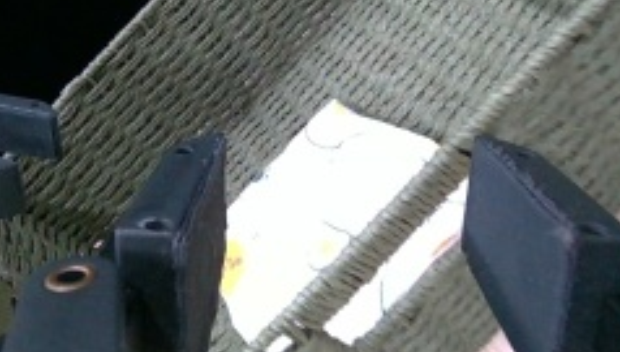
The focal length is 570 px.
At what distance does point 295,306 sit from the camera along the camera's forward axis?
0.195 m

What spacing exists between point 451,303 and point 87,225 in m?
0.287

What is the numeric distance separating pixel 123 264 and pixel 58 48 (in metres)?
0.797

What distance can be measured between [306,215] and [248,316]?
0.071 metres

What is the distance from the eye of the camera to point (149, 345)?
0.074 meters

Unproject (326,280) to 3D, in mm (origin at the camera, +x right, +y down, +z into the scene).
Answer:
(5, 35, 193)

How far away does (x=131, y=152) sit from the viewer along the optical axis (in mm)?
404

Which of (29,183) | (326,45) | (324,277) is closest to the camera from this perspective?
(324,277)

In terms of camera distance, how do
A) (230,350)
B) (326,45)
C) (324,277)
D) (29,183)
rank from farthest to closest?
(326,45)
(29,183)
(230,350)
(324,277)

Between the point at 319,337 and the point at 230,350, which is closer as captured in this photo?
the point at 319,337

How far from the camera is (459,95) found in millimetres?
343

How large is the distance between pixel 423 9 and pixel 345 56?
0.212 ft

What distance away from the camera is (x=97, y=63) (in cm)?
35.9

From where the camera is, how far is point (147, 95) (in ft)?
1.272

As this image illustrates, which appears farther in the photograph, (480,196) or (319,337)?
(319,337)

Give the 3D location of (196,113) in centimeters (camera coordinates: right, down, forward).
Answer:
(-8.4, -4.7, 41.6)

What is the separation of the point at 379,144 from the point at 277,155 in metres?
0.082

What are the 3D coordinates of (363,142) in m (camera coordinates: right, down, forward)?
(0.034, -0.022, 0.365)

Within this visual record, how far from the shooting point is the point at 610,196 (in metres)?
0.251

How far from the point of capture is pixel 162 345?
0.245ft

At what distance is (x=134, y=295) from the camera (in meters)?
0.071

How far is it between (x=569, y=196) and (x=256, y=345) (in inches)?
5.44

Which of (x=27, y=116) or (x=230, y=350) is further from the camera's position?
(x=230, y=350)
